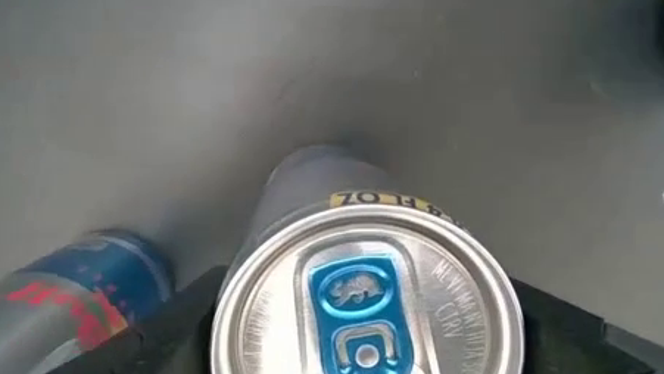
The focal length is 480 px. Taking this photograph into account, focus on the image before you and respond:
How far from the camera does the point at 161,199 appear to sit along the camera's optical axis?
0.659ft

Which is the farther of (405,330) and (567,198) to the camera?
(567,198)

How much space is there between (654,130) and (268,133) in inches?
6.79

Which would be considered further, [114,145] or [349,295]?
[114,145]

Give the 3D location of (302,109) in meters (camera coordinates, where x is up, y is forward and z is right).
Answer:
(0.032, 0.203, -0.013)

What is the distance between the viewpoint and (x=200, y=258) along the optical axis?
206 mm

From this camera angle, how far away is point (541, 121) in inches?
8.46

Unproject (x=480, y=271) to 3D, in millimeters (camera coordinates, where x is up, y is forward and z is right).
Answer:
(-14, 78, 24)

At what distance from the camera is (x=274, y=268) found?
74 millimetres

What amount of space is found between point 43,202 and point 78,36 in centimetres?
7.1

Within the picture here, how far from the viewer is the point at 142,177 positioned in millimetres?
199

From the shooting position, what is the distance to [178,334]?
0.230ft

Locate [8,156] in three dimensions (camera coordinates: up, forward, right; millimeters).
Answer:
(13, 192, -135)

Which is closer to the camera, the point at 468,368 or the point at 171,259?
the point at 468,368

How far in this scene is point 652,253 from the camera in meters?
0.229

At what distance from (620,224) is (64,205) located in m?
0.249

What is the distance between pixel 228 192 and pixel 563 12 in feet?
0.531

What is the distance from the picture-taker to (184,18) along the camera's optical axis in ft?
0.635

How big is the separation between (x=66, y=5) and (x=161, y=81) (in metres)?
0.047

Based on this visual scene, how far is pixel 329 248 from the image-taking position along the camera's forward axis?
0.075 m

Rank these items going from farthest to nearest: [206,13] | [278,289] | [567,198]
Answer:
[567,198] > [206,13] > [278,289]

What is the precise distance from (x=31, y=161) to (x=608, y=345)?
210mm

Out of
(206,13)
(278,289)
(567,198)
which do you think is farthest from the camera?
(567,198)
